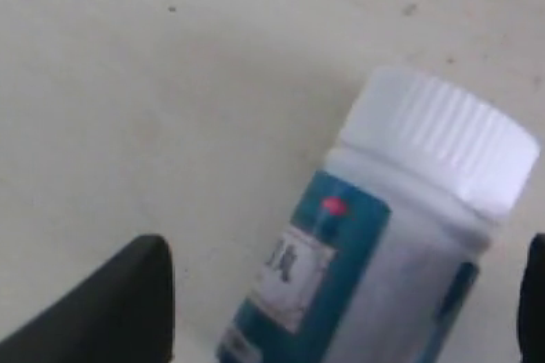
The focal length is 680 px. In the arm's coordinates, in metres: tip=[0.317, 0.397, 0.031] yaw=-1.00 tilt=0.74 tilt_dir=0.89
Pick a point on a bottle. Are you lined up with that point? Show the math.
Bottle: pixel (359, 275)
Where the gripper would land, going straight down: (346, 281)
Offset right in the picture ≈ 0.005 m
Offset up in the picture ≈ 0.000 m
Picture right, in the arm's axes = (cos(yaw), sin(yaw)) = (cos(-1.00), sin(-1.00)) = (0.540, -0.841)
Picture up, in the arm's axes = (-sin(yaw), cos(yaw)) = (0.841, 0.540)
Move = offset right × picture right + offset up × picture up = 0.005 × (0.540, -0.841) + 0.000 × (0.841, 0.540) = (0.003, -0.004) m
Goal = tip + move = (0.317, 0.397) + (0.003, -0.004) = (0.320, 0.393) m
Length of the move = √(0.003² + (-0.004)²) = 0.005 m
Lined up (within 0.02 m)? 0.005 < 0.02, so yes
